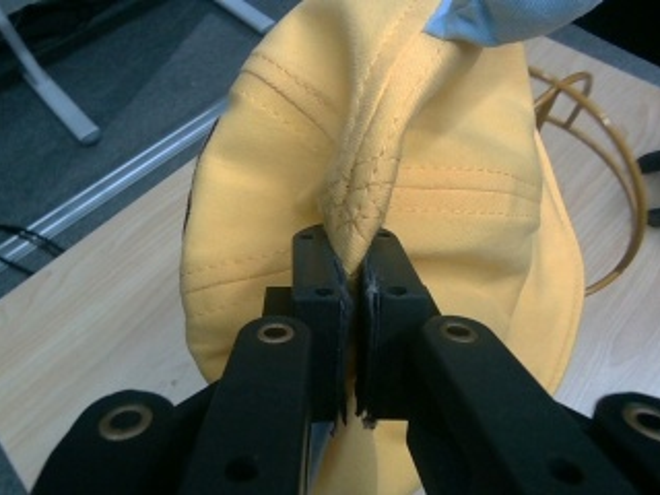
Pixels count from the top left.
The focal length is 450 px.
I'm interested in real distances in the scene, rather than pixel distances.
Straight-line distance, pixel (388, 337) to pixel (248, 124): 0.082 m.
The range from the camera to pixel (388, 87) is 0.097 m.
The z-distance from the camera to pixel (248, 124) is 0.133 m.
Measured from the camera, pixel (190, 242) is 0.132 m away.
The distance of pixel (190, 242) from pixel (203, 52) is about 1.618 m.
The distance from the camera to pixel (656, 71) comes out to 1.487 m.
